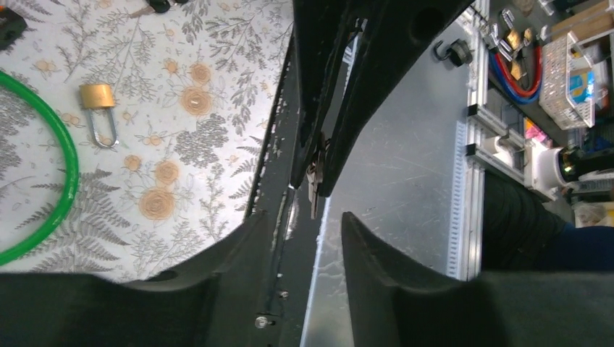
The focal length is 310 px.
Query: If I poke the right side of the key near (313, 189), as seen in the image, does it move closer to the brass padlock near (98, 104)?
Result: Yes
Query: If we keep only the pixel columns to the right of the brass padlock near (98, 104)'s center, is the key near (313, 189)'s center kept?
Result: Yes
